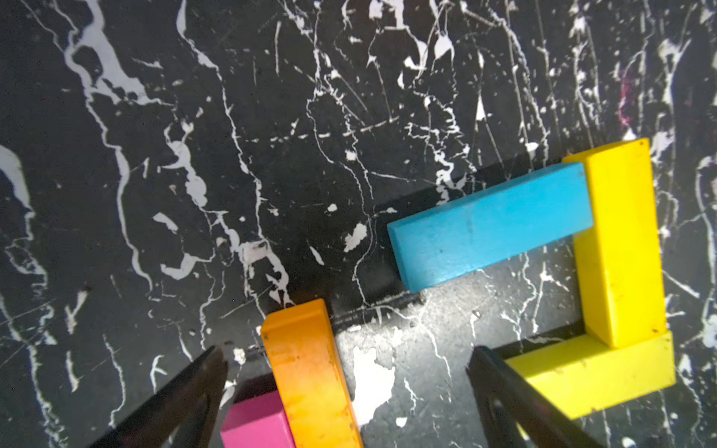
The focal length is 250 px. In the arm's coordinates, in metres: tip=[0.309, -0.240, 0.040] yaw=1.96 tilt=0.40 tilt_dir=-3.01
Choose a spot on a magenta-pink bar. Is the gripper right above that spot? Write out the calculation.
Magenta-pink bar: at (255, 422)
Spot straight below the gripper: (344, 323)
Error right in the picture ≈ -0.040 m
Error up in the picture ≈ -0.035 m
Picture right, in the arm's axes = (cos(yaw), sin(yaw)) = (cos(1.96), sin(1.96)) = (-0.379, 0.925)
Picture up, in the arm's axes = (-sin(yaw), cos(yaw)) = (-0.925, -0.379)
Move = error right × picture right + error up × picture up = -0.040 × (-0.379, 0.925) + (-0.035) × (-0.925, -0.379) = (0.048, -0.024) m
New position = tip + move = (0.309, -0.240) + (0.048, -0.024) = (0.357, -0.264) m
Length of the move = √(0.048² + (-0.024)²) = 0.054 m
Lined up (within 0.02 m)? 0.054 ≥ 0.02, so no
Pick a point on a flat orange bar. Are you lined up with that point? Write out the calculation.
Flat orange bar: at (310, 371)
Spot straight below the gripper: (344, 323)
Error right in the picture ≈ -0.016 m
Error up in the picture ≈ -0.013 m
Picture right, in the arm's axes = (cos(yaw), sin(yaw)) = (cos(1.96), sin(1.96)) = (-0.379, 0.925)
Picture up, in the arm's axes = (-sin(yaw), cos(yaw)) = (-0.925, -0.379)
Move = error right × picture right + error up × picture up = -0.016 × (-0.379, 0.925) + (-0.013) × (-0.925, -0.379) = (0.018, -0.010) m
New position = tip + move = (0.309, -0.240) + (0.018, -0.010) = (0.327, -0.250) m
Length of the move = √(0.018² + (-0.010)²) = 0.021 m
Lined up (within 0.02 m)? 0.021 ≥ 0.02, so no
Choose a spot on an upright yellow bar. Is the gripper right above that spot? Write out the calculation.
Upright yellow bar: at (621, 240)
Spot straight below the gripper: (344, 323)
Error right in the picture ≈ 0.126 m
Error up in the picture ≈ 0.040 m
Picture right, in the arm's axes = (cos(yaw), sin(yaw)) = (cos(1.96), sin(1.96)) = (-0.379, 0.925)
Picture up, in the arm's axes = (-sin(yaw), cos(yaw)) = (-0.925, -0.379)
Move = error right × picture right + error up × picture up = 0.126 × (-0.379, 0.925) + 0.040 × (-0.925, -0.379) = (-0.085, 0.101) m
New position = tip + move = (0.309, -0.240) + (-0.085, 0.101) = (0.224, -0.139) m
Length of the move = √((-0.085)² + 0.101²) = 0.132 m
Lined up (within 0.02 m)? 0.132 ≥ 0.02, so no
